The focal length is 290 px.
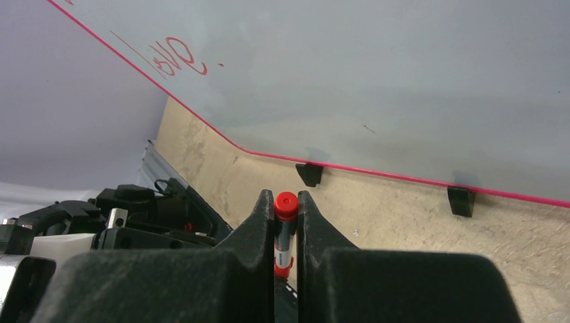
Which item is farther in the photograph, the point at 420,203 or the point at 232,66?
the point at 420,203

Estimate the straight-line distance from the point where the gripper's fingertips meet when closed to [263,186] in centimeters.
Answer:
24.6

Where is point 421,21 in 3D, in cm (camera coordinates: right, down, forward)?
(4.8, -5.3, 10.7)

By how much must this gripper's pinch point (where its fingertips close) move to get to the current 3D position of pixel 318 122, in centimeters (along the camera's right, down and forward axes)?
(2.3, -5.9, 7.4)

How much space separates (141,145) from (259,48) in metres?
0.641

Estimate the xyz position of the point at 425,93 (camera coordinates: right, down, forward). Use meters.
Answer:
(0.065, -0.035, 0.139)

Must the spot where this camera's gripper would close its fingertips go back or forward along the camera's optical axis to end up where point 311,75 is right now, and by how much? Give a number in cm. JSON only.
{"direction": "forward", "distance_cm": 2.2}

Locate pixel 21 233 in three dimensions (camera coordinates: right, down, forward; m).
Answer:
(-0.145, 0.037, 0.156)

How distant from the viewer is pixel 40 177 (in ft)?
1.986

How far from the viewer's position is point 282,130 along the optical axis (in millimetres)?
270

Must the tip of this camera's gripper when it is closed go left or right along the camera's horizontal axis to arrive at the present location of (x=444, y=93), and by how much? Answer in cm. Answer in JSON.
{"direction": "right", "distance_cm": 7.3}

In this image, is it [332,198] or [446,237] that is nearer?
[446,237]

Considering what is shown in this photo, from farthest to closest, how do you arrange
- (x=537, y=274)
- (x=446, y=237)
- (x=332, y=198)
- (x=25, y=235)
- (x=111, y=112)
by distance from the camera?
(x=111, y=112) → (x=332, y=198) → (x=446, y=237) → (x=537, y=274) → (x=25, y=235)

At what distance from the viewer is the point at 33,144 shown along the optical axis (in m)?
0.578

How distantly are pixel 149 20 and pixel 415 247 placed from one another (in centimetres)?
26.7

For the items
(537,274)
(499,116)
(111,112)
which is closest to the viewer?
(499,116)

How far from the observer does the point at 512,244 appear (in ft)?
0.648

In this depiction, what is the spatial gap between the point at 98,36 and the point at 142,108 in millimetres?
444

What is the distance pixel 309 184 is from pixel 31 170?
618 millimetres

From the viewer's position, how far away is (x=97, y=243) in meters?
0.200

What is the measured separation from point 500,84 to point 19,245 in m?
0.244

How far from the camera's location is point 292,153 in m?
0.318

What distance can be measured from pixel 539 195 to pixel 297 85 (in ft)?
0.522

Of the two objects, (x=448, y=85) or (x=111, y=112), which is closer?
(x=448, y=85)

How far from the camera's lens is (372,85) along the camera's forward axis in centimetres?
15.3

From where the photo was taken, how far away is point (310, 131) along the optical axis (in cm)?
24.3

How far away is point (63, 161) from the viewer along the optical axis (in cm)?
61.9
